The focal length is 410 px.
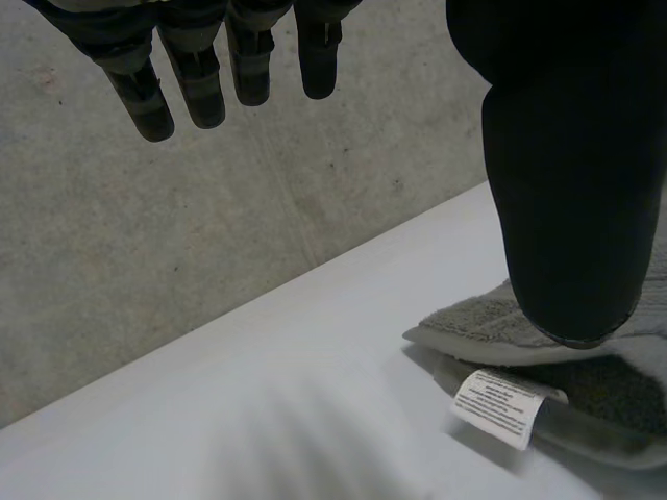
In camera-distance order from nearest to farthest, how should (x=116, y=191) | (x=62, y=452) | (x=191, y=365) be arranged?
(x=62, y=452) < (x=191, y=365) < (x=116, y=191)

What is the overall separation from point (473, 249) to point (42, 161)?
1.902 ft

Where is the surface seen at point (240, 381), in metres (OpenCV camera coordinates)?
(-0.093, 0.127, 0.404)

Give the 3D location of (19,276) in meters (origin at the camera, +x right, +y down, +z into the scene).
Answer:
(-0.429, 0.032, 0.552)

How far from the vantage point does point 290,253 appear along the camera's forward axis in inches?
27.61

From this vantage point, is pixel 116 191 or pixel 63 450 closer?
pixel 63 450

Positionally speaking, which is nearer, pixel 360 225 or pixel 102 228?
pixel 102 228

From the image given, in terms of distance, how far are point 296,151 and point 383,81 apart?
0.215 m

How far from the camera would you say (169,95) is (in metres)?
0.607

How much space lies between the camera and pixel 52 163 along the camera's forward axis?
21.88 inches

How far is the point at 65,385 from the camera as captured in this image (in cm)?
58.2

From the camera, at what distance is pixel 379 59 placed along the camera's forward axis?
73.9cm

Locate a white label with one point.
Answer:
(499,404)

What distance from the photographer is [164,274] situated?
0.625m

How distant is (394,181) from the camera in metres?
0.771

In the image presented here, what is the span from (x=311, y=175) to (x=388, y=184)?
153 mm

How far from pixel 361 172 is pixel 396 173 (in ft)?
0.244

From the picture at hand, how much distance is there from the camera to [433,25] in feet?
2.555
